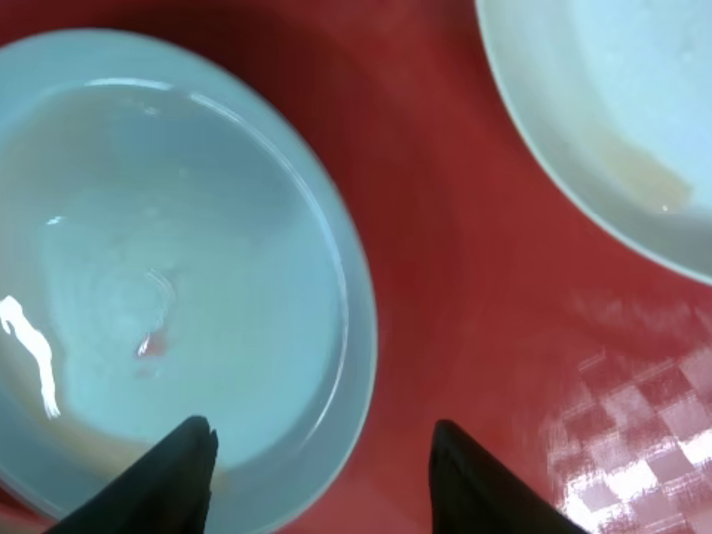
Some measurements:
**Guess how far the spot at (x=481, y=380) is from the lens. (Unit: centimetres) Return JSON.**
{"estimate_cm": 16.5}

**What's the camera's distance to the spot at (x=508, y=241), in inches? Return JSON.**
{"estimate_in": 6.1}

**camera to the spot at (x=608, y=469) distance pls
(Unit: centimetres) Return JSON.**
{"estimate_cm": 16.5}

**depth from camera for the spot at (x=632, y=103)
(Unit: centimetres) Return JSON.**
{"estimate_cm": 13.8}

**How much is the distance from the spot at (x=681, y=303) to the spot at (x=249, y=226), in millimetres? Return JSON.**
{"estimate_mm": 136}

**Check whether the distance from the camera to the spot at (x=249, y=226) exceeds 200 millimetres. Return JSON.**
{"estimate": false}

